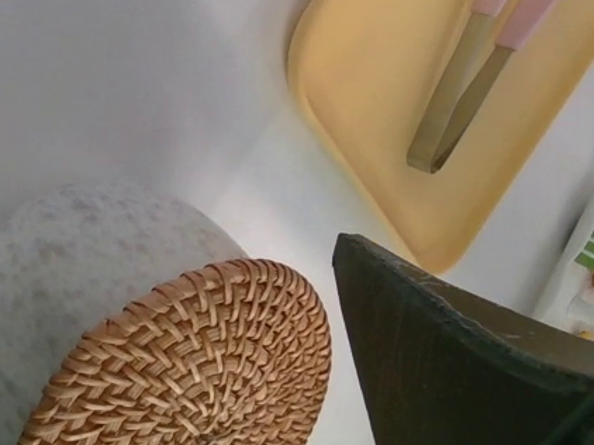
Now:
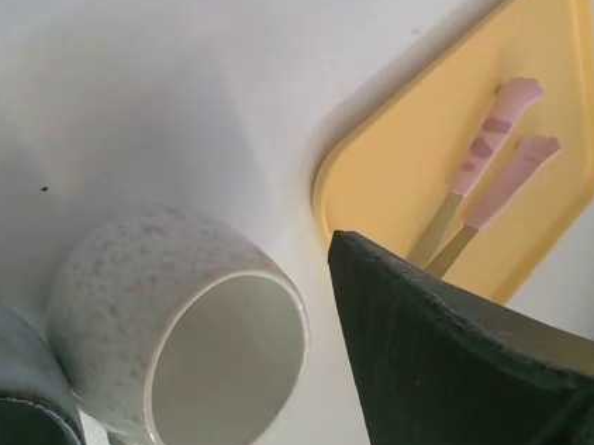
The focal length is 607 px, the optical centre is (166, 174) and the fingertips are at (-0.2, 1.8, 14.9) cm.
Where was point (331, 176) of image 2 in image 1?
[311, 38]
